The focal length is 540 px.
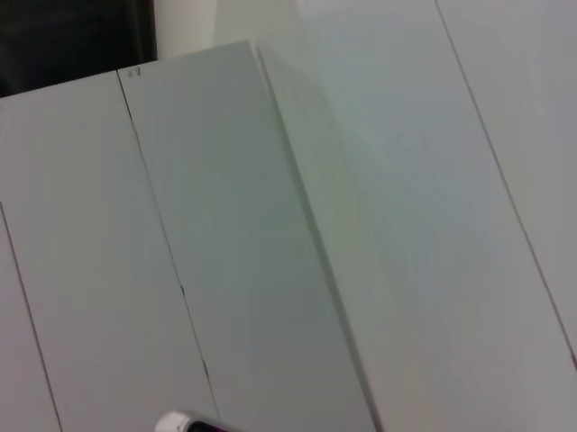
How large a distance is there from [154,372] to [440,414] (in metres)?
0.73

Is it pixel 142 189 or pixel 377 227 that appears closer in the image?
pixel 377 227

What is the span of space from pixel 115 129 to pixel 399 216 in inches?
34.17

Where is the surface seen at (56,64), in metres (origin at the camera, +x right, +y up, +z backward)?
(-1.514, 0.981, -3.508)

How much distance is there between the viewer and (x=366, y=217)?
1084 mm

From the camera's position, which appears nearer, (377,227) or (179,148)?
(377,227)

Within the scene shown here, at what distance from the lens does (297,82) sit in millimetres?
1267

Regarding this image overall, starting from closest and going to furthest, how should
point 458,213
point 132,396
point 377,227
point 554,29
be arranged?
1. point 554,29
2. point 458,213
3. point 377,227
4. point 132,396

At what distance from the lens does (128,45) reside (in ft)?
11.48

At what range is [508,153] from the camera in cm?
63.8

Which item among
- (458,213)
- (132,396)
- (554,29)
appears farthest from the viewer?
(132,396)

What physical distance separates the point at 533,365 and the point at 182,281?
36.40 inches

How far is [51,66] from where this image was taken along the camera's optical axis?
11.510ft

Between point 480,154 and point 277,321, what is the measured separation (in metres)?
0.85

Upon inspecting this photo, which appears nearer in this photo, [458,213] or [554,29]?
[554,29]

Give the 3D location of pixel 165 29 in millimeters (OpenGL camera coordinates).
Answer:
(-622, 915, -2657)

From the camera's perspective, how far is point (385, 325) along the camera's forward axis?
1.15m

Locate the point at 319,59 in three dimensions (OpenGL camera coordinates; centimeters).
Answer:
(4.7, 29.8, -102.8)

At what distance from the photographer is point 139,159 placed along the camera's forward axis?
144.2 centimetres

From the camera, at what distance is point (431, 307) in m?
0.91

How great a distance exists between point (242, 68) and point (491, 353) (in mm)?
1007

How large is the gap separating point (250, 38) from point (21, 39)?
2653mm

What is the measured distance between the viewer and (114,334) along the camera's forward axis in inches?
55.04
